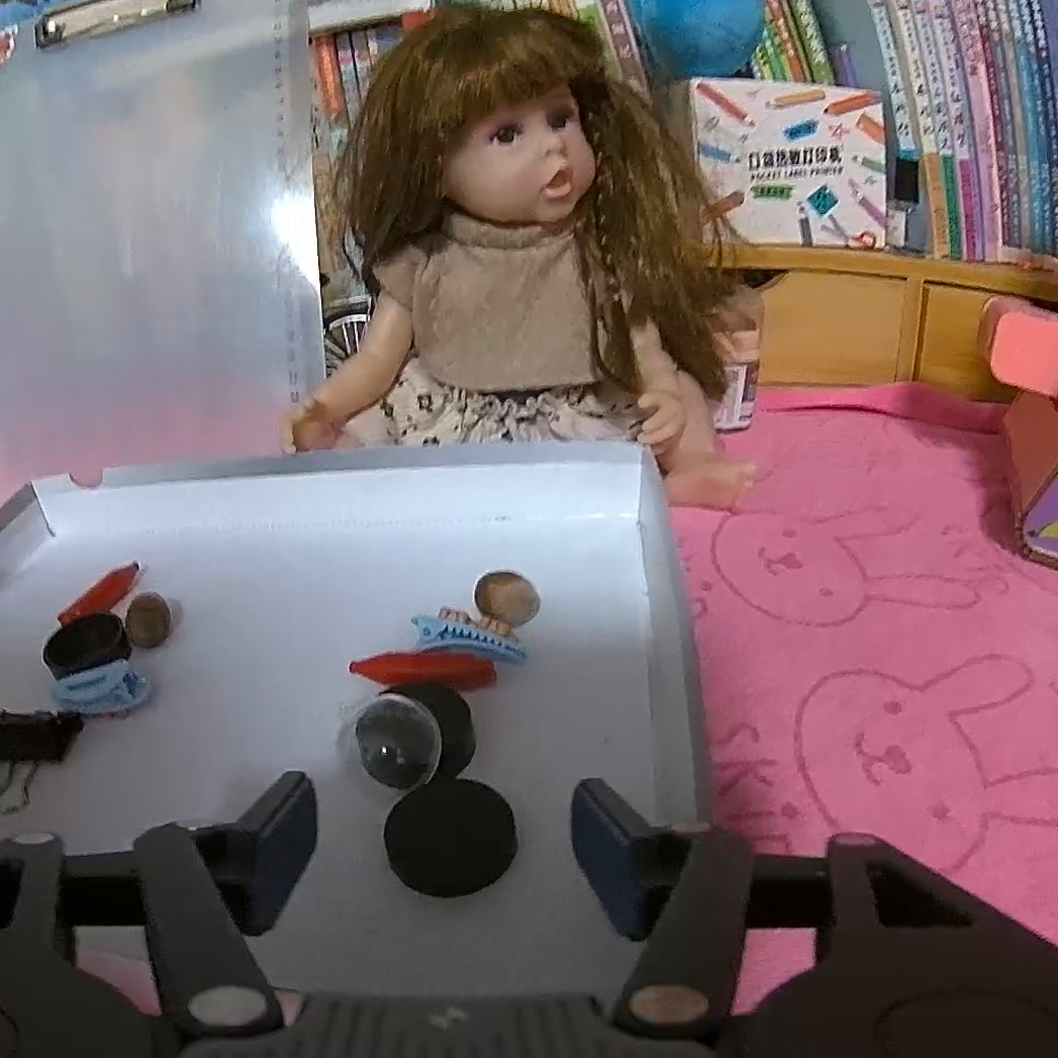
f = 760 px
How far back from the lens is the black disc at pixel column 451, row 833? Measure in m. Approx. 0.184 m
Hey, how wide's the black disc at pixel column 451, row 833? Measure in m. Approx. 0.033 m
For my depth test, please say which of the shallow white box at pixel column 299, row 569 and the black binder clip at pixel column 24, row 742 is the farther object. The shallow white box
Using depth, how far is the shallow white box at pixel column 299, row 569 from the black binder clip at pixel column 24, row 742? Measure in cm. Approx. 12.6 cm
